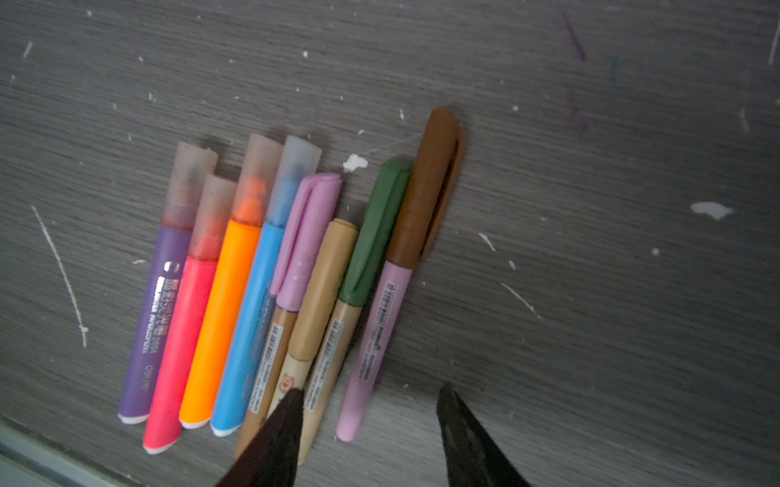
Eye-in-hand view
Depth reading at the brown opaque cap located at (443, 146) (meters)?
The camera is 0.103 metres from the brown opaque cap located at (443, 146).
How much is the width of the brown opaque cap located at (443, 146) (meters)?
Maybe 0.018 metres.
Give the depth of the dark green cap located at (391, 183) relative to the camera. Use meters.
Close to 0.105 metres.
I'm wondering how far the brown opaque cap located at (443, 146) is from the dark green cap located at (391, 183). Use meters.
roughly 0.024 metres
